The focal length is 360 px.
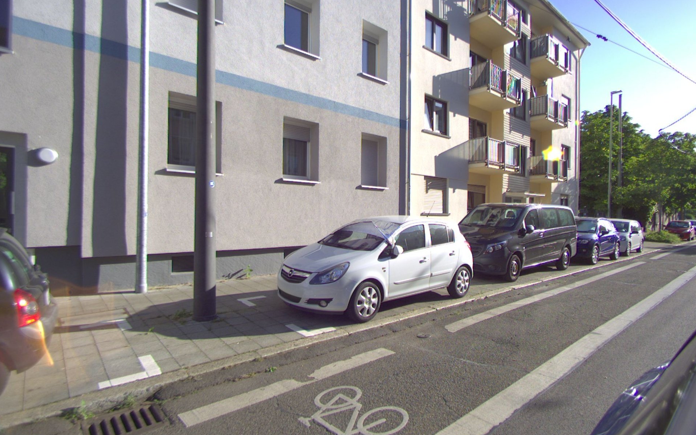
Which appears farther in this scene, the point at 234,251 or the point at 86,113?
the point at 234,251

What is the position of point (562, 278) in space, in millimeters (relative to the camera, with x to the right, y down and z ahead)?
(5507, 1502, 9367)

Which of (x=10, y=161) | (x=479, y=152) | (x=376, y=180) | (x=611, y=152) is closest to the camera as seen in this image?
(x=10, y=161)

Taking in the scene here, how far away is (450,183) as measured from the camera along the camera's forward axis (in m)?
13.3

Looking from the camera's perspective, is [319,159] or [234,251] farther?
[319,159]

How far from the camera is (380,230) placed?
5.83 m

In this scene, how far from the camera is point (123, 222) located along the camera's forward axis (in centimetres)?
640

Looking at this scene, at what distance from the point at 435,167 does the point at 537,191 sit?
1003 centimetres

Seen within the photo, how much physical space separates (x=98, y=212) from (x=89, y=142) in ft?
3.75

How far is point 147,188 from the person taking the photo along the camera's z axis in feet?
21.7

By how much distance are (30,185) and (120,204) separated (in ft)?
4.07

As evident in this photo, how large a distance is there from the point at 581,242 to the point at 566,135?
36.2ft

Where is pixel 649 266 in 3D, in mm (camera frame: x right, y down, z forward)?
(9505, 1483, 11559)

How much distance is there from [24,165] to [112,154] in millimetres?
1206

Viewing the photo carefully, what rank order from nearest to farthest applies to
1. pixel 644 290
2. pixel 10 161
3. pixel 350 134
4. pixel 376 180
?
pixel 10 161
pixel 644 290
pixel 350 134
pixel 376 180

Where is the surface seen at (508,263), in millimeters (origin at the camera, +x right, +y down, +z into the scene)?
(3712, 1010, 8410)

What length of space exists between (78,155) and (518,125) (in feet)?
54.7

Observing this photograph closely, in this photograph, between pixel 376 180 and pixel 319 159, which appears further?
pixel 376 180

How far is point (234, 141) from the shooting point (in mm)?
7710

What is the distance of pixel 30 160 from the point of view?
560 centimetres

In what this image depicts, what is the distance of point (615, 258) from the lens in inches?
541

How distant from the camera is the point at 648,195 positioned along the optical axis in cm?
3060

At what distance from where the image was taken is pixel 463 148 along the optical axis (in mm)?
13821
